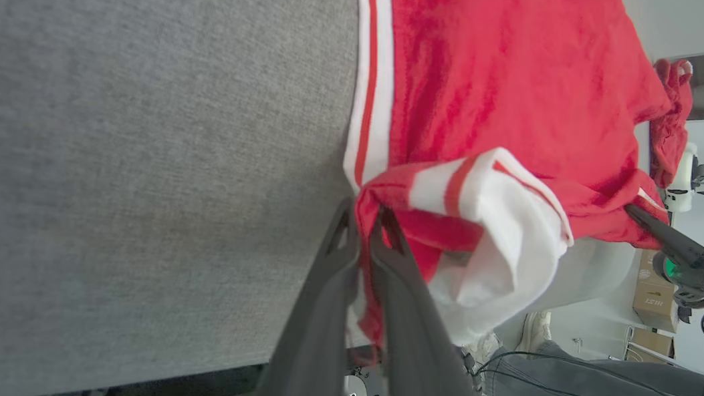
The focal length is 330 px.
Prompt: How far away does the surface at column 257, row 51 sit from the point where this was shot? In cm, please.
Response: Approximately 10.2 cm.

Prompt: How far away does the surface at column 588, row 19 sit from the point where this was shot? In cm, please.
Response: Approximately 24.2 cm.

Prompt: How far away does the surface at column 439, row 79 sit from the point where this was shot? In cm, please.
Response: Approximately 14.8 cm.

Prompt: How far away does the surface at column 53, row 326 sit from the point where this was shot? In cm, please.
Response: Approximately 9.1 cm.

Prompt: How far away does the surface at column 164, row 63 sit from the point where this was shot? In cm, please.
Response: Approximately 8.9 cm.

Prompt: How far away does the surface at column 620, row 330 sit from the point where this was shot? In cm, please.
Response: Approximately 205.2 cm.

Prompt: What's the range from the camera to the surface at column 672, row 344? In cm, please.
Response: It's 204.1 cm away.

